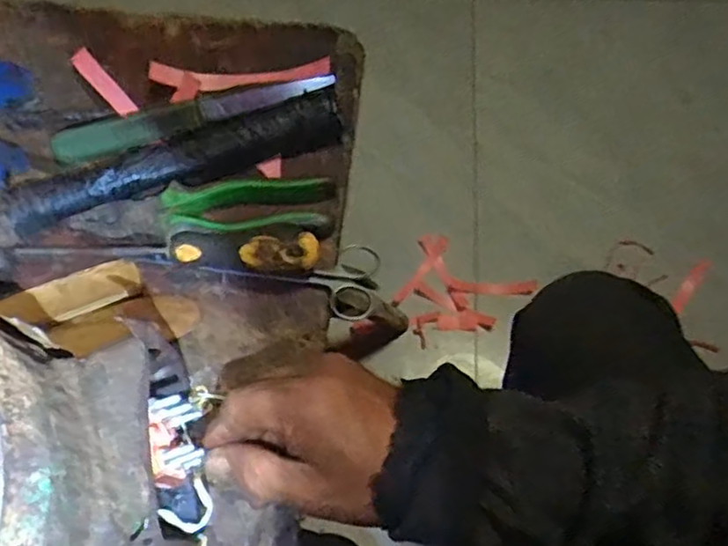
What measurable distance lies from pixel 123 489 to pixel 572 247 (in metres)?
1.075

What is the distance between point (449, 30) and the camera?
1411 mm

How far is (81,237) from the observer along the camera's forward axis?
52.4cm

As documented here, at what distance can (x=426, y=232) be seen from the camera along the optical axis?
118.8 centimetres

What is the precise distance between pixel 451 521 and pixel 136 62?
18.57 inches

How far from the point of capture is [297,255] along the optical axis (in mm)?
494

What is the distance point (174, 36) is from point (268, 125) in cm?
15.2

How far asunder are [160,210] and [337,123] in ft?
0.499

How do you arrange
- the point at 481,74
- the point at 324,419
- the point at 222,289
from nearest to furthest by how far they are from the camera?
the point at 324,419
the point at 222,289
the point at 481,74

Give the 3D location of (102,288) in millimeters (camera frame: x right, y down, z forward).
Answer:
(-192, 11, 511)

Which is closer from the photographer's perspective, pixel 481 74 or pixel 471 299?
pixel 471 299

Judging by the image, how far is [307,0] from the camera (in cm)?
146.2

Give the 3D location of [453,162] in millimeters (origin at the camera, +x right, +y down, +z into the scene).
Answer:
(157, -193, 1215)

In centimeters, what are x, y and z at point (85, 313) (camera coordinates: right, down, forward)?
(-20.2, 2.9, 50.7)

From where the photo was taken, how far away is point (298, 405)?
34.0 centimetres

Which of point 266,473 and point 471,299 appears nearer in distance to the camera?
point 266,473

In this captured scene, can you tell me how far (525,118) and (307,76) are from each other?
0.756m

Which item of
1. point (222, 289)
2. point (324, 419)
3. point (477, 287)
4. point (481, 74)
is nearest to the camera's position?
point (324, 419)

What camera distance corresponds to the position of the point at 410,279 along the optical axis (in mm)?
1179

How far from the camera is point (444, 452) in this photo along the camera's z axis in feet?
1.146

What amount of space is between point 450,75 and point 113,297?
1034mm

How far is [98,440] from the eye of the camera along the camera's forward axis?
313 millimetres

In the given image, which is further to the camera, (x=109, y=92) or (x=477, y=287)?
(x=477, y=287)
